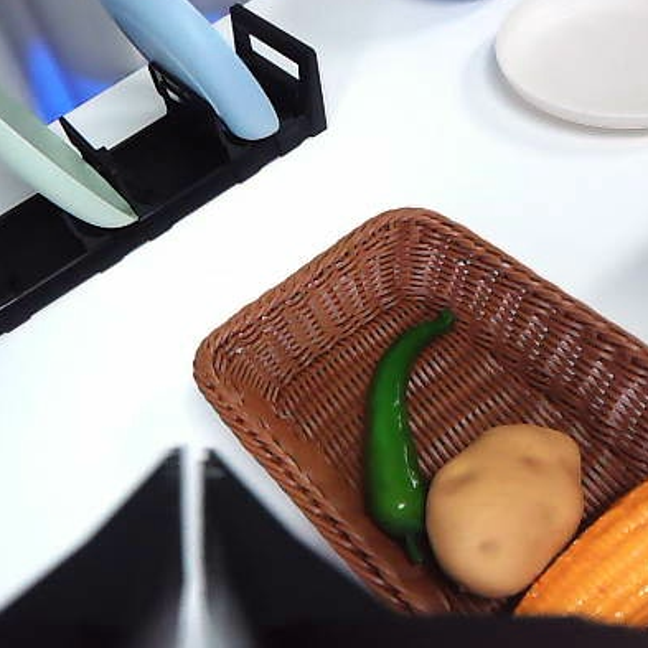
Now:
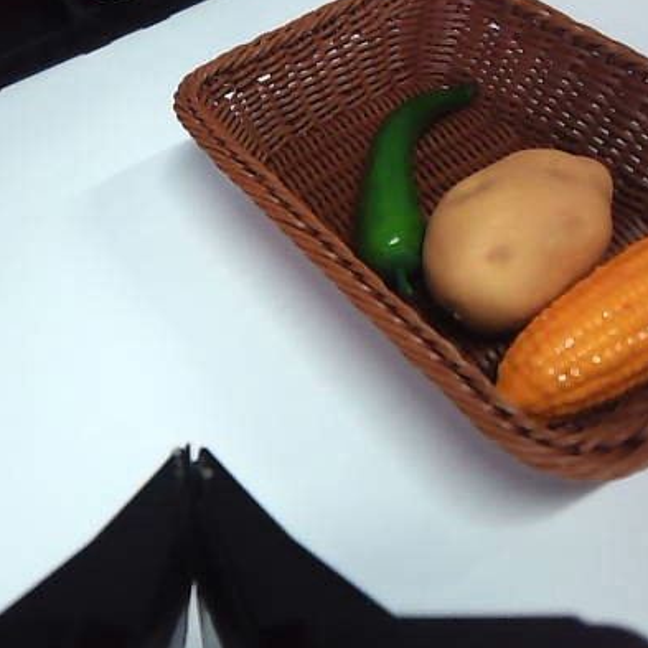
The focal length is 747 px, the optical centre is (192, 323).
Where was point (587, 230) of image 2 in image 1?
[561, 513]
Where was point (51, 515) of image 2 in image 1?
out of view
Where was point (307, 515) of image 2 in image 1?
out of view
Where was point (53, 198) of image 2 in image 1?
[93, 436]
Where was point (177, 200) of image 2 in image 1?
[203, 432]
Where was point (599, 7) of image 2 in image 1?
[557, 200]
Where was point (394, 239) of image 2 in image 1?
[401, 505]
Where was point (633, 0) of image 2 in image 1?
[588, 190]
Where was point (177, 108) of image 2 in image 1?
[197, 379]
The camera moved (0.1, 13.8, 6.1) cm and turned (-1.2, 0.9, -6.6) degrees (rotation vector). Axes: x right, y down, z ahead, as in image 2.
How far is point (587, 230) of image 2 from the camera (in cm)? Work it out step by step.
Same point in image 1: (561, 513)
Lens distortion: small
Corrected for the turn = (561, 513) rotated by (1.2, -0.9, 6.6) degrees = (522, 535)
Parallax in y = 535 - 230 = 305 px
Pixels from centre = 535 - 323 = 212 px
Depth = (focal length × move down - pixels from centre × move ahead) / parallax = (747 × 13.8 - 212 × 6.1) / 305 = (10308.6 - 1293.2) / 305 = 9015.4 / 305 = 29.6 cm
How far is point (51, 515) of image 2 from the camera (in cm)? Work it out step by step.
Same point in image 1: out of view, so can't triangulate
Estimated depth ≈ 33.5 cm
